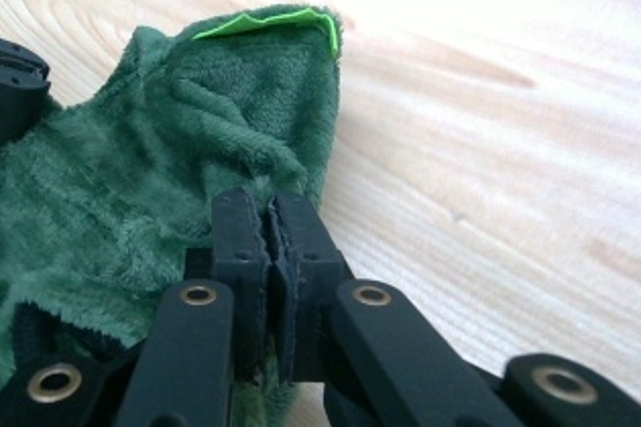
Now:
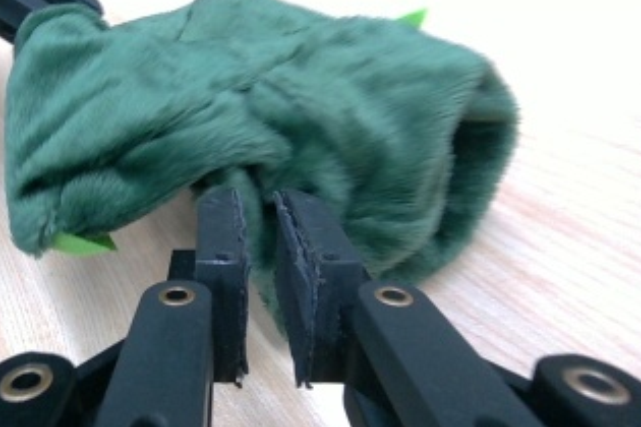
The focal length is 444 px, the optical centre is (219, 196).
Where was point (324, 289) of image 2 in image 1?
on the gripper
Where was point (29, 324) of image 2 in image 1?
out of view
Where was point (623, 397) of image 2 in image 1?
on the gripper
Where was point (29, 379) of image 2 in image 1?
on the gripper
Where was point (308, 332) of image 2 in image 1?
on the gripper
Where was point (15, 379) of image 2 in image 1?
on the gripper
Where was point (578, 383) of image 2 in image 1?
on the gripper
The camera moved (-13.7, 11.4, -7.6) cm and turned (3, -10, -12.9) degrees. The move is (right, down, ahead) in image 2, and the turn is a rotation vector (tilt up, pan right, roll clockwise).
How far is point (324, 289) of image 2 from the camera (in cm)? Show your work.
In image 1: it moves with the camera, so can't triangulate
Depth ≈ 7.1 cm
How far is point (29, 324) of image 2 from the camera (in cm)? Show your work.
In image 1: out of view, so can't triangulate
Depth ≈ 18.5 cm
